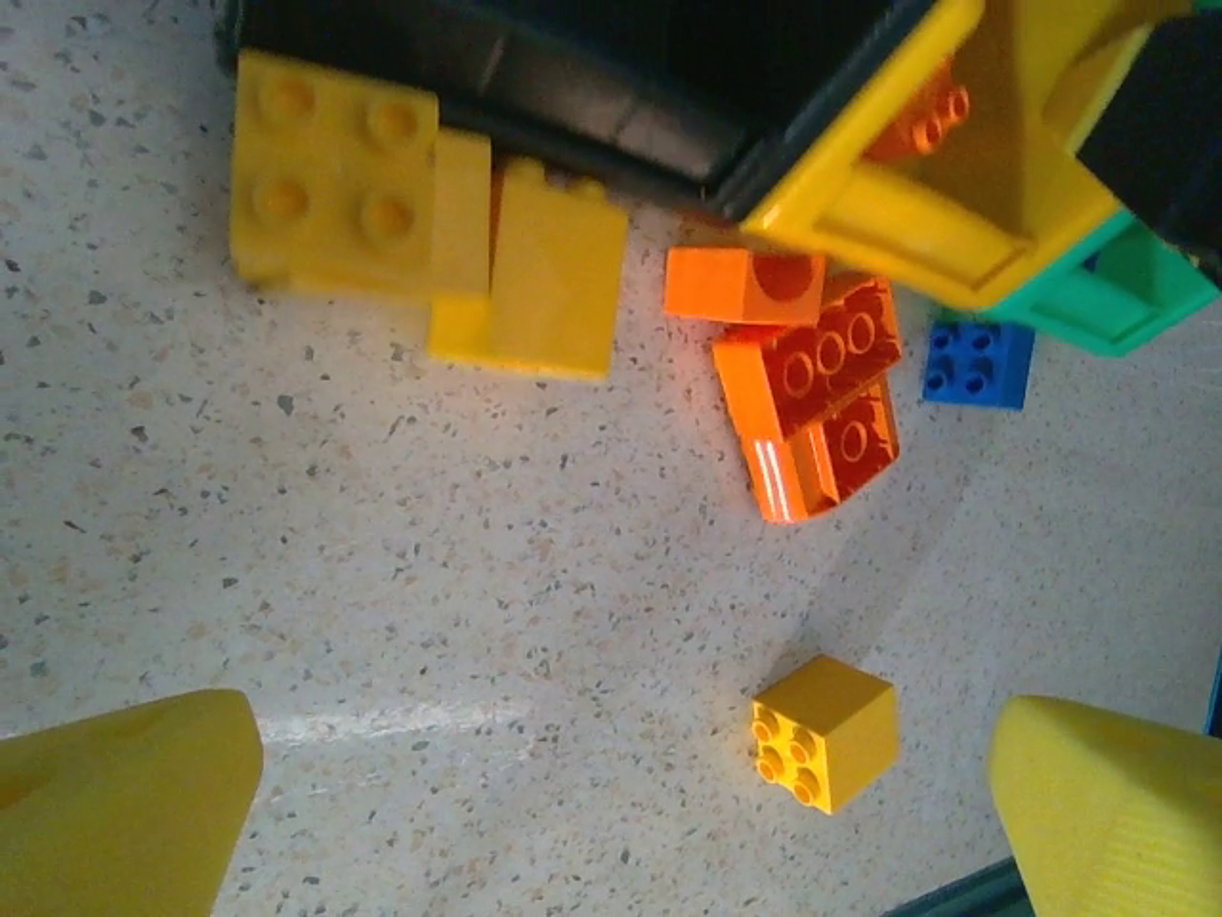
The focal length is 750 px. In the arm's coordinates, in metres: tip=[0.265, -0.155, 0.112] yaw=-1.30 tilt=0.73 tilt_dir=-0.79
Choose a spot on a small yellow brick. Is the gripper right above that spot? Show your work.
Small yellow brick: at (825, 730)
Where the gripper would land: (356, 555)
Offset right in the picture ≈ 0.139 m
Offset up in the picture ≈ -0.075 m
Picture right, in the arm's axes = (cos(yaw), sin(yaw)) = (cos(-1.30), sin(-1.30)) = (0.267, -0.964)
Picture up, in the arm's axes = (-sin(yaw), cos(yaw)) = (0.964, 0.267)
Move = offset right × picture right + offset up × picture up = 0.139 × (0.267, -0.964) + (-0.075) × (0.964, 0.267) = (-0.035, -0.154) m
New position = tip + move = (0.265, -0.155) + (-0.035, -0.154) = (0.230, -0.309) m
Length of the move = √((-0.035)² + (-0.154)²) = 0.158 m
Lined up (within 0.02 m)? 0.158 ≥ 0.02, so no
